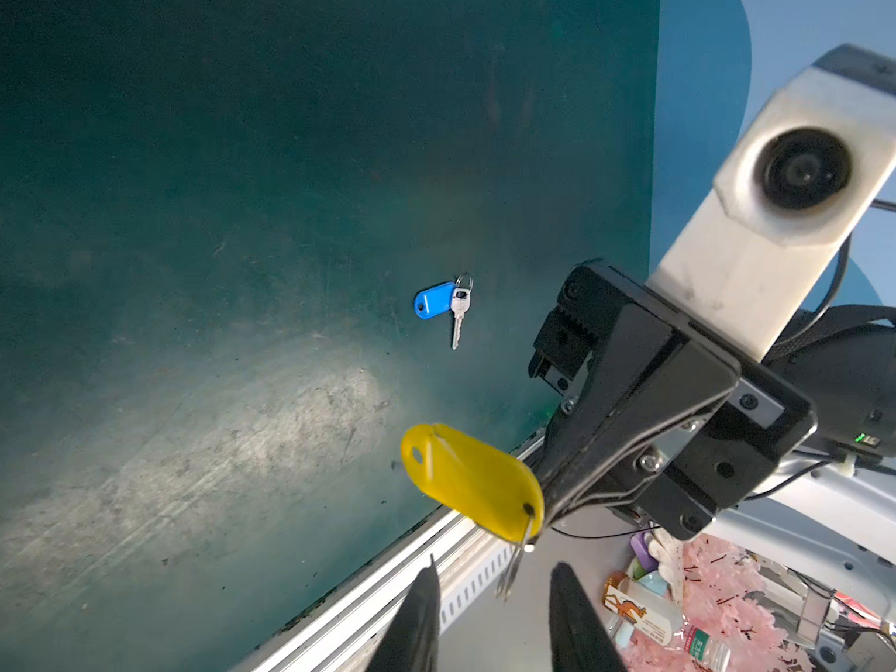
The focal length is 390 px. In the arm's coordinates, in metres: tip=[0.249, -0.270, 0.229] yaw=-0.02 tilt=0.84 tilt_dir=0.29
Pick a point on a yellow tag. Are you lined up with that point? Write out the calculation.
Yellow tag: pixel (464, 473)
Going straight down, the gripper lands at: (226, 390)
Error right in the picture: about 0.009 m
Error up in the picture: about 0.019 m, after correcting for the viewing angle (in raw pixels, the point is below the landing spot)
Picture right, in the arm's axes = (cos(yaw), sin(yaw)) = (cos(-0.02), sin(-0.02)) = (1.000, -0.020)
Picture up, in the arm's axes = (-sin(yaw), cos(yaw)) = (0.020, 1.000)
Move = error right * picture right + error up * picture up = 0.009 * (1.000, -0.020) + 0.019 * (0.020, 1.000) = (0.009, 0.019) m
Goal = tip + move = (0.249, -0.270) + (0.009, 0.019) = (0.258, -0.251) m
Length of the move = sqrt(0.009^2 + 0.019^2) = 0.021 m
Lined up (within 0.02 m)? 0.021 >= 0.02, so no
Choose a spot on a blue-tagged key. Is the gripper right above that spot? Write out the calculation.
Blue-tagged key: pixel (433, 300)
Going straight down, the gripper lands at: (226, 390)
Error right in the picture: about 0.155 m
Error up in the picture: about 0.039 m
Picture right, in the arm's axes = (cos(yaw), sin(yaw)) = (cos(-0.02), sin(-0.02)) = (1.000, -0.020)
Picture up, in the arm's axes = (-sin(yaw), cos(yaw)) = (0.020, 1.000)
Move = error right * picture right + error up * picture up = 0.155 * (1.000, -0.020) + 0.039 * (0.020, 1.000) = (0.156, 0.036) m
Goal = tip + move = (0.249, -0.270) + (0.156, 0.036) = (0.405, -0.234) m
Length of the move = sqrt(0.156^2 + 0.036^2) = 0.160 m
Lined up (within 0.02 m)? 0.160 >= 0.02, so no
